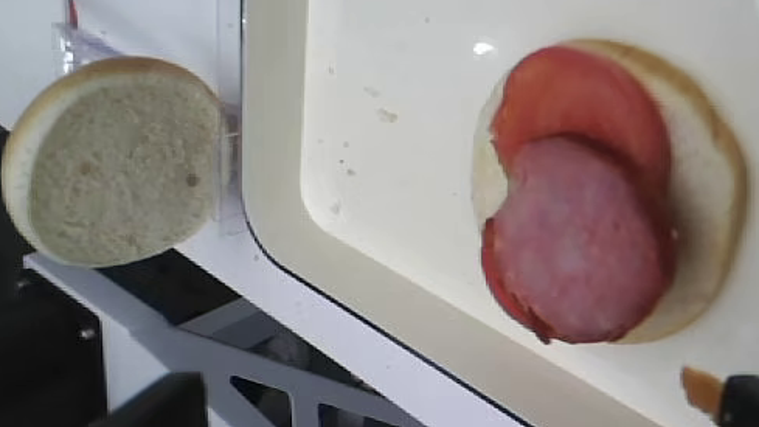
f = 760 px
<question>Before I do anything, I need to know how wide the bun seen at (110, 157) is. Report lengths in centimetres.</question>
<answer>8.4 centimetres, roughly.</answer>
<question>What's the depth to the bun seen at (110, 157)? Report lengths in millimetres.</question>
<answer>Estimated at 305 millimetres.</answer>
